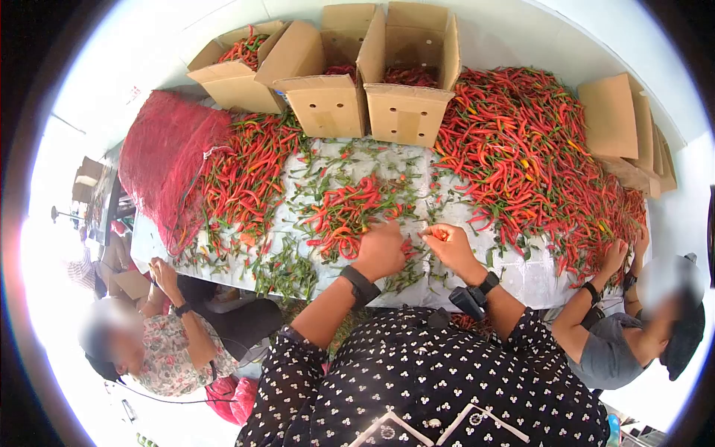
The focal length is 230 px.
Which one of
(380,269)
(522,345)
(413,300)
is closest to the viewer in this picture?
(522,345)

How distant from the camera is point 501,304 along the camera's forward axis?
32.5cm

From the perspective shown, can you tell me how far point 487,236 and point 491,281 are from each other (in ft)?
0.61

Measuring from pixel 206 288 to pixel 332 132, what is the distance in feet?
3.01

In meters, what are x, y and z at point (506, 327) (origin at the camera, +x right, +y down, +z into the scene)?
(0.214, 0.150, 0.315)

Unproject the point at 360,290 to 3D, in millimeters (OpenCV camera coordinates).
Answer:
(-30, 91, 379)

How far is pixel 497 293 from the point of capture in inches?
13.24

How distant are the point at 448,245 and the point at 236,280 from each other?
50.7cm

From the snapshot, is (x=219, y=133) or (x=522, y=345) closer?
(x=522, y=345)

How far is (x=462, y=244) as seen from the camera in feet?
1.26

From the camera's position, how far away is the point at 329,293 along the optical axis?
359 millimetres

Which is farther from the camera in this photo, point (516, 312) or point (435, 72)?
point (435, 72)

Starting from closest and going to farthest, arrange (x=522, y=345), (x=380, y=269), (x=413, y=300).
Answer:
(x=522, y=345) < (x=380, y=269) < (x=413, y=300)

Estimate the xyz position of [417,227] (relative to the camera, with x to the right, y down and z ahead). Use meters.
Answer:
(0.086, -0.020, 0.501)

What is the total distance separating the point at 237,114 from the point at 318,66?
31.8cm

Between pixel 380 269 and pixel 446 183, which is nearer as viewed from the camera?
pixel 380 269

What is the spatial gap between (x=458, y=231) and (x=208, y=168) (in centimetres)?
66.8

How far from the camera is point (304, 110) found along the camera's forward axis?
421mm

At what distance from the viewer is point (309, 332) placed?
0.31m

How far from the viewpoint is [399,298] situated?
0.49 meters

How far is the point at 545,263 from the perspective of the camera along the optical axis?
1.603 ft

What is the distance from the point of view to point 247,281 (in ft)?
1.63

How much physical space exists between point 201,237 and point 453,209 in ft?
2.26
